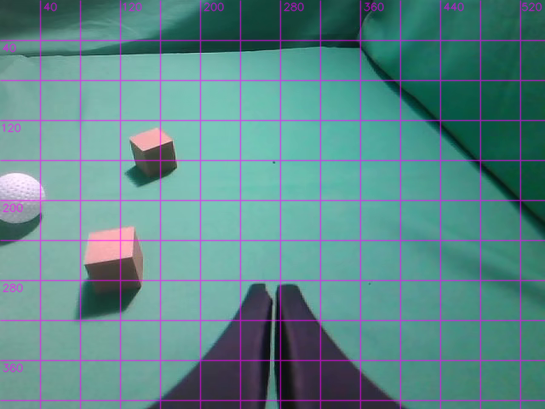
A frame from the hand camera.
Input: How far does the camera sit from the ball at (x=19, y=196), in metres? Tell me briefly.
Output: Maybe 0.319 meters.
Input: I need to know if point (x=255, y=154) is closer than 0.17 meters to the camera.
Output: No
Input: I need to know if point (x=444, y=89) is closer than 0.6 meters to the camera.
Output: Yes
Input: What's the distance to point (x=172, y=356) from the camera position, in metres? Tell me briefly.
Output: About 0.244 meters from the camera.
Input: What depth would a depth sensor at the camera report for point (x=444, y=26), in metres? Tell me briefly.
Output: Approximately 0.434 meters.
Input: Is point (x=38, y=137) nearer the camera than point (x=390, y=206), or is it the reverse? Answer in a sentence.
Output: Point (x=390, y=206) is closer to the camera.
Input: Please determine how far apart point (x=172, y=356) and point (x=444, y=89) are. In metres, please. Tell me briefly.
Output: Somewhere around 0.362 meters.
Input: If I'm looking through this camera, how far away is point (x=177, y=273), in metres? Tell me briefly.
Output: Roughly 0.293 meters.
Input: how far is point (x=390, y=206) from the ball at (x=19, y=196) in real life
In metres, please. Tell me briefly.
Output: Close to 0.290 meters.
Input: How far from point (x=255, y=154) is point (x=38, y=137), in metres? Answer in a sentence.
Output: It comes to 0.237 meters.
